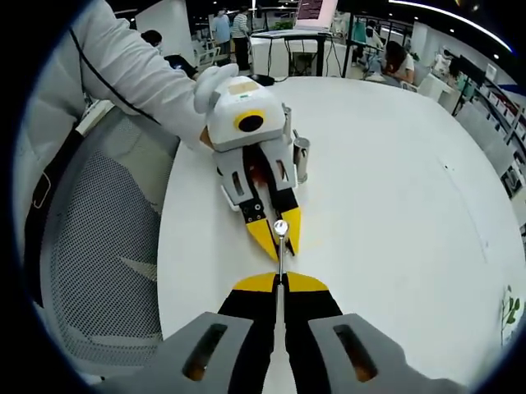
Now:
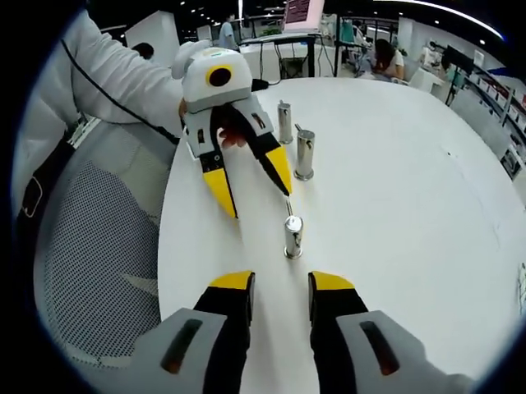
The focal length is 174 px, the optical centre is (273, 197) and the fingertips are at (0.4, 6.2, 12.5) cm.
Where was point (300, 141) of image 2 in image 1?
[296, 149]
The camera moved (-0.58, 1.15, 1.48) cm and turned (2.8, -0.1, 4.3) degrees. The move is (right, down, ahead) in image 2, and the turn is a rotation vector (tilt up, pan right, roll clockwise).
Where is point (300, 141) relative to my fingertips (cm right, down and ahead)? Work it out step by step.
Match in image 1: (296, 149)
Lens distortion: too large to triangulate
Estimated depth ≈ 18.3 cm
Right of the camera ≈ 2.9 cm
Down from the camera ≈ -6.2 cm
From the fingertips = (right, down, depth) − fingertips = (2.9, -6.2, 18.3) − (0.4, 6.2, 12.5) = (2.5, -12.4, 5.8) cm
Is that point where the fingertips would close? no
